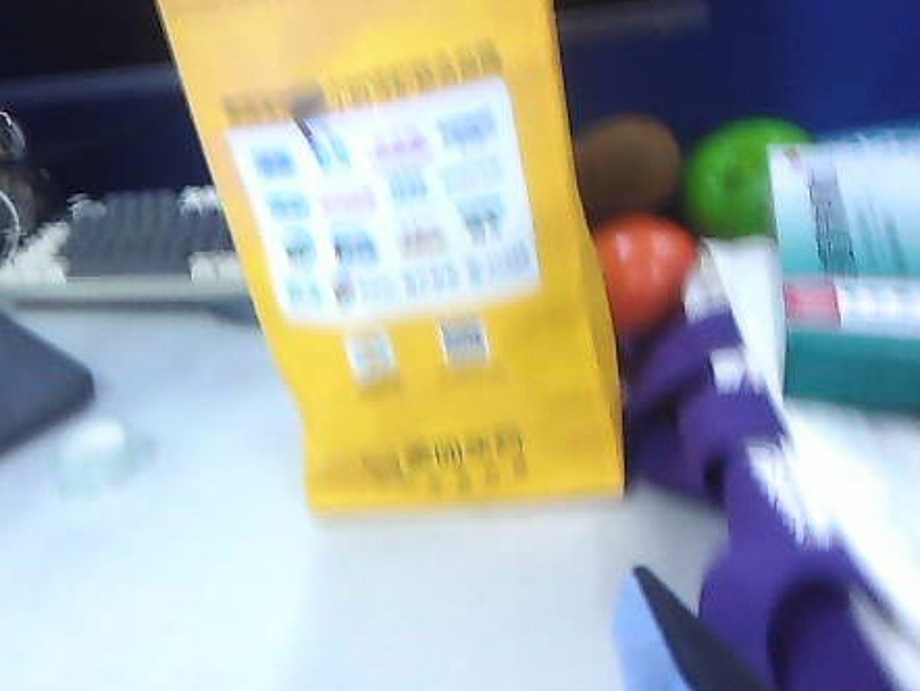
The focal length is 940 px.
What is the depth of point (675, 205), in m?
0.54
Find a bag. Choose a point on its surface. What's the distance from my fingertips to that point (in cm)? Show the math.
Where the fingertips would meet: at (256, 583), depth ≈ 9.6 cm
Bag: at (363, 26), depth ≈ 35.5 cm
Ahead = object depth − fingertip depth = 35.5 − 9.6 = 25.9 cm
Right of the fingertips ≈ 1.6 cm
Down from the fingertips ≈ -10.8 cm
Straight-line distance = √(ahead² + right² + down²) = √(25.9² + 1.6² + (-10.8)²) = 28.1 cm
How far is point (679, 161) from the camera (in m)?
0.54
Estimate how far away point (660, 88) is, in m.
0.69
